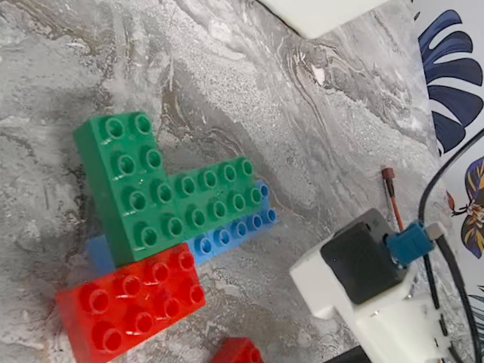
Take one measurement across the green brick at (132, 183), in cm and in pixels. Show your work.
Real span ≈ 3.6 cm
Endpoints: (93, 197), (165, 172)
Apparent span = √((165 - 93)² + (197 - 172)²) = 76 px
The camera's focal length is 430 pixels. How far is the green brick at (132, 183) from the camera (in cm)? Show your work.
Distance = focal length × real span / apparent span = 430 × 3.6 / 76 = 20.4 cm
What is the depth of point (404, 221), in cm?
48.8
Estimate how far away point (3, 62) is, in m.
0.203
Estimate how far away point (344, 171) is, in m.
0.416
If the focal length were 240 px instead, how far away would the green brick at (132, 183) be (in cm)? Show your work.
Distance = focal length × real span / apparent span = 240 × 3.6 / 76 = 11.4 cm
